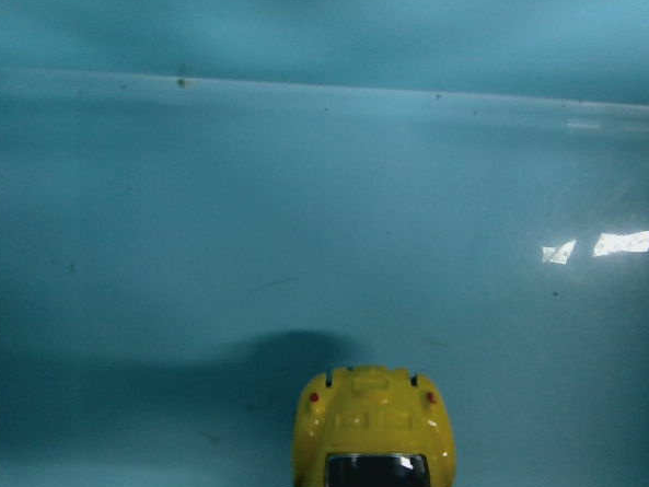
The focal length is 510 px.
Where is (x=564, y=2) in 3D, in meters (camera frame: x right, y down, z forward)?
(0.065, -0.065, 0.137)

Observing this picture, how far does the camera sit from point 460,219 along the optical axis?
0.578 feet

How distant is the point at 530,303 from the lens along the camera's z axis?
0.590ft

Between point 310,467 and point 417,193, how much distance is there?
0.313ft

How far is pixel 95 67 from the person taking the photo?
0.17 meters

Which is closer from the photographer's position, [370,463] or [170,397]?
[370,463]

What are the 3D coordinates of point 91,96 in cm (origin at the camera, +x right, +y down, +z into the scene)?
(-7.9, -5.0, 17.1)

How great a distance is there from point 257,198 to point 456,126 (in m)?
0.07

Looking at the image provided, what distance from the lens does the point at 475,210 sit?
0.18 meters

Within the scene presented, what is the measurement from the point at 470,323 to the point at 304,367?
61 mm

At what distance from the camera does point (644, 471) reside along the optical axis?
18.8 centimetres

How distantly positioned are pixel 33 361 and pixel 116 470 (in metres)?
0.05

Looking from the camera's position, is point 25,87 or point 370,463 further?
point 25,87

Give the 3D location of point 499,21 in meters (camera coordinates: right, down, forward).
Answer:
(0.050, -0.064, 0.145)

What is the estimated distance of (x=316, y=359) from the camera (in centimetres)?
18.2

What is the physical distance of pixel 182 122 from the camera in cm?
17.2

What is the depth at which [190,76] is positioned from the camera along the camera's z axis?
0.560 feet

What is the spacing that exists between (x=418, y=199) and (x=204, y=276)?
0.262ft

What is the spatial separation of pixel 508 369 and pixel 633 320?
0.05 meters

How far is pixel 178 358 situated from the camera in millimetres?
182
